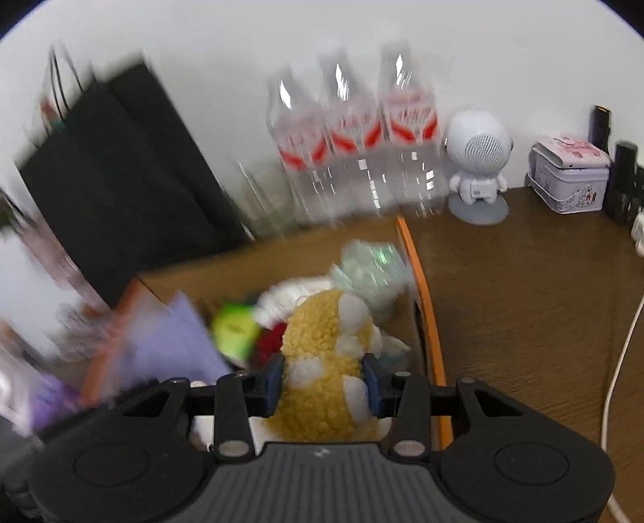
**Range to the surface at column 461, row 195 (millimeters)? A rough figure will do. Leave out the unit.**
333

**What's the depth to the surface at column 389, row 55 (millimeters)? A rough figure will do. Leave out the unit.**
232

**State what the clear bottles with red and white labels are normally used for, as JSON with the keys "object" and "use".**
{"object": "clear plastic bottles", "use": "holding drinks"}

**Tell me the distance between the camera and the box at column 426, row 305. Answer in millimeters. A rough figure will do. Leave out the unit.**
194

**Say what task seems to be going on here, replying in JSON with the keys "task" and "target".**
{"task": "picking up a plush toy from a box or placing it into the box", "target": "yellow and white plush toy"}

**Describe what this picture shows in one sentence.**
A black gripper is positioned in front of an open box holding a yellow and white plush toy and other items on a brown wooden surface, with clear plastic bottles, a black bag, a white robot-shaped object and a small white container along the wall behind.

**Quick one: depth of the surface at column 554, row 411 (millimeters)? A rough figure will do. Leave out the unit.**
171

